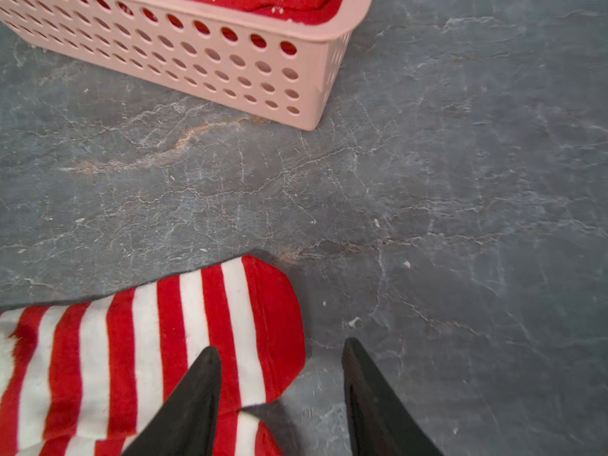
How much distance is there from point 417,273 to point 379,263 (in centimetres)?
2.3

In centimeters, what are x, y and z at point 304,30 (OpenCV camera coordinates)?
(0.0, -7.6, 10.3)

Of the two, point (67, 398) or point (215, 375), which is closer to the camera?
point (215, 375)

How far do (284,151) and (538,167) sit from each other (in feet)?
0.549

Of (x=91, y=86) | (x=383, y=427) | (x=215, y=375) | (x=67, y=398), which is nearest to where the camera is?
(x=383, y=427)

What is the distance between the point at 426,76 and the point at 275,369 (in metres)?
0.216

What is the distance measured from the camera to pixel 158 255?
0.556ft

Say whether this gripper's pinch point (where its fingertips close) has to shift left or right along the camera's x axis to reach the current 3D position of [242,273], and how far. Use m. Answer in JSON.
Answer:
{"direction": "left", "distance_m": 0.031}

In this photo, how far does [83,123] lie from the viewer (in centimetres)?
18.7

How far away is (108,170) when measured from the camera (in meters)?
0.180

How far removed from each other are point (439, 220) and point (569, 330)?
88 millimetres

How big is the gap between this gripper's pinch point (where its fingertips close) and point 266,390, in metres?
0.070

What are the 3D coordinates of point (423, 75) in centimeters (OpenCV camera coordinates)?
(8.7, -10.6, 19.7)

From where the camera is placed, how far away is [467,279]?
0.170 meters

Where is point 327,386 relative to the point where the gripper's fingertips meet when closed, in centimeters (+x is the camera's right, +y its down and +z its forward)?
(2.3, 4.0, 6.1)

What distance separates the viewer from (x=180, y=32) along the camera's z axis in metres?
0.125

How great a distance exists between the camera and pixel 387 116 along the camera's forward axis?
0.190 meters

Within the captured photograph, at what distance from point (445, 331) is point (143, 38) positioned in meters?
0.244

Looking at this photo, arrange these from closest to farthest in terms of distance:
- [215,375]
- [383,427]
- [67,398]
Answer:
[383,427], [215,375], [67,398]

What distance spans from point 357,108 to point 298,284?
126 millimetres

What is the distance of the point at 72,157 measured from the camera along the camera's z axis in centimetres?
18.1

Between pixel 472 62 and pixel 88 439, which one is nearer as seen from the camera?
pixel 88 439

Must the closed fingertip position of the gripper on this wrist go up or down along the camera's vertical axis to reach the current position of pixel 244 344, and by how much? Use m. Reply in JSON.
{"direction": "down", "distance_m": 0.019}

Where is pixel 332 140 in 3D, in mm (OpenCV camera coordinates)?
(19, -59, 186)

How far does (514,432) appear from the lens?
155 millimetres

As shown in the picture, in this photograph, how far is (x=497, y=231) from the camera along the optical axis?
17.6cm
